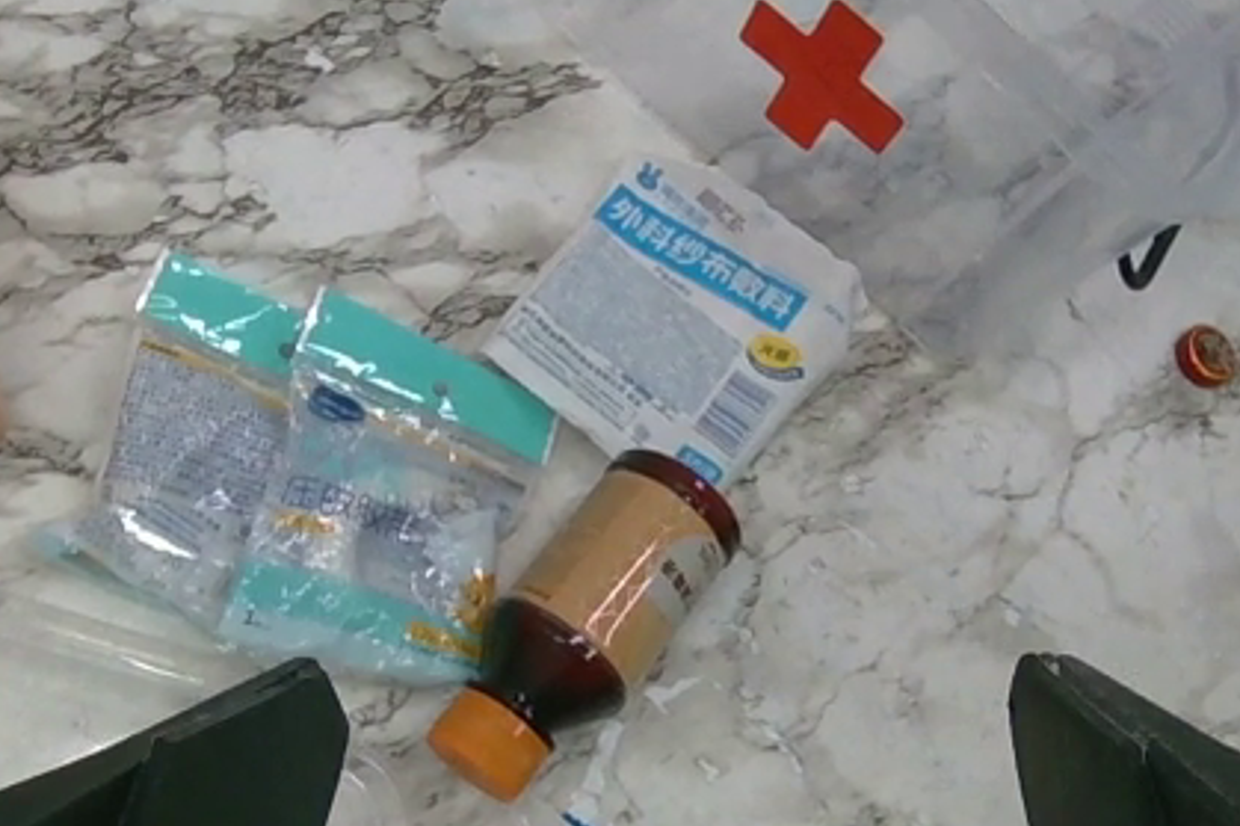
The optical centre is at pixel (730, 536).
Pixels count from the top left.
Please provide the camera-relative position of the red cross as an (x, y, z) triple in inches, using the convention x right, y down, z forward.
1.1, -5.5, 13.4
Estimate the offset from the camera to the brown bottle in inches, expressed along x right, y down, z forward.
-1.4, 0.8, 11.7
